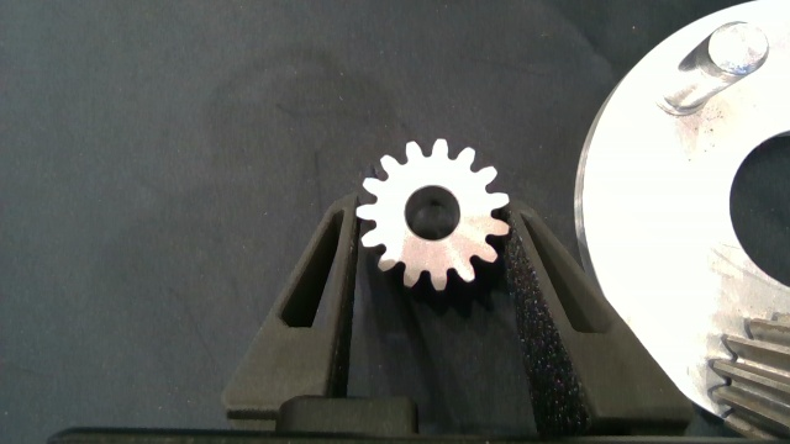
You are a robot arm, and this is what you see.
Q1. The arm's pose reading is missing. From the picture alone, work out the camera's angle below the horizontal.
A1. Approx. 83 degrees

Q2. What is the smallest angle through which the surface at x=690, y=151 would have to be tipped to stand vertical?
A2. Approx. 88 degrees

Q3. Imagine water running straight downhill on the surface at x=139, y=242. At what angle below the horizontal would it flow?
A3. Approx. 0 degrees

